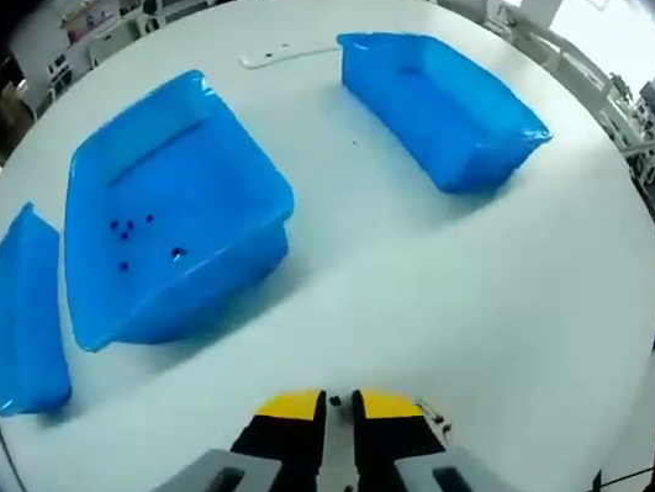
The estimated depth of the big blue plastic bin at <172, 228> from the camera is 14.8 centimetres.
Relative to the surface at <538, 229>, the flat white strip at <289, 53> is further back by 8.4 centimetres.
The distance between the lens and the surface at <495, 270> is 14.6 centimetres.
The camera sees the round white table at <449, 297> at a depth of 13.8 centimetres.
The surface at <267, 294> sits 13.6 centimetres from the camera.
